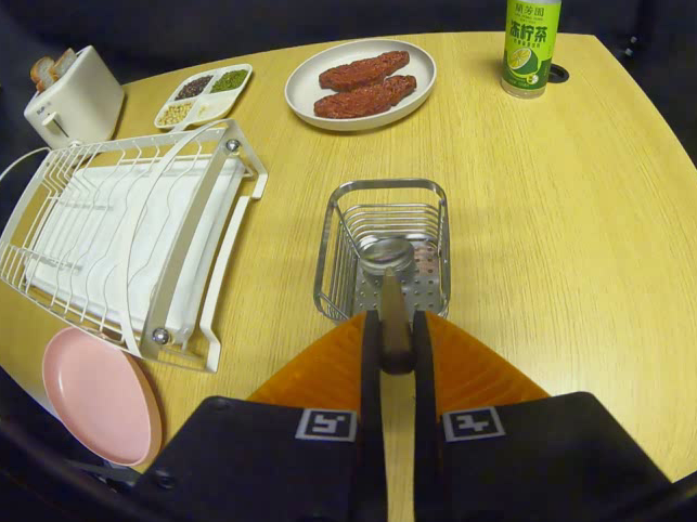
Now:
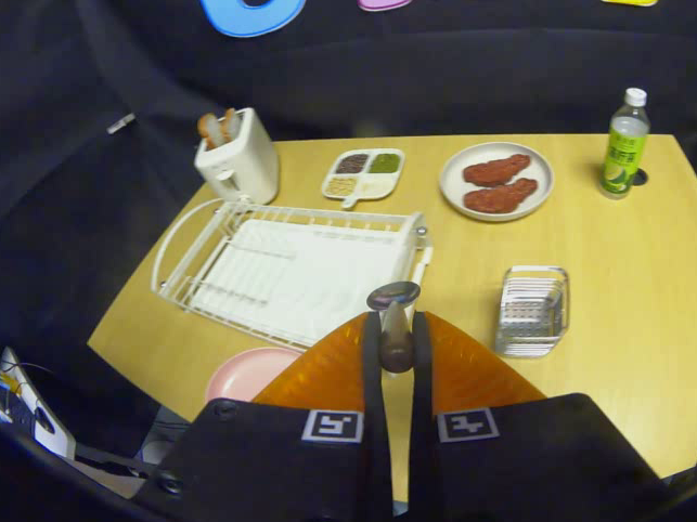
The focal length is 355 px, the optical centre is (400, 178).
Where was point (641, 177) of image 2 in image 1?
[558, 73]
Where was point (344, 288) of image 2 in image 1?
[155, 239]
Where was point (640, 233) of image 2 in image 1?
[566, 138]
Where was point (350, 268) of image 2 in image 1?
[165, 211]
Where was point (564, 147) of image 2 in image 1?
[455, 43]
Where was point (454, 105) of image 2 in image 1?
[319, 14]
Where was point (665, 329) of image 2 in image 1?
[630, 274]
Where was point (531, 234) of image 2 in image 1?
[407, 144]
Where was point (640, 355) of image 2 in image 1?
[599, 318]
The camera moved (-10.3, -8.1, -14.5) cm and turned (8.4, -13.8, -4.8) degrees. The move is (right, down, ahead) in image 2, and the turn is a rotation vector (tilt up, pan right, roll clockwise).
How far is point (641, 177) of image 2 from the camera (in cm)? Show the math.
Match in image 1: (558, 73)
Lens distortion: too large to triangulate
Depth ≈ 54.9 cm
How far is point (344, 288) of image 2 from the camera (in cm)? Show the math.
Match in image 1: (155, 239)
Lens distortion: too large to triangulate
Depth ≈ 49.1 cm
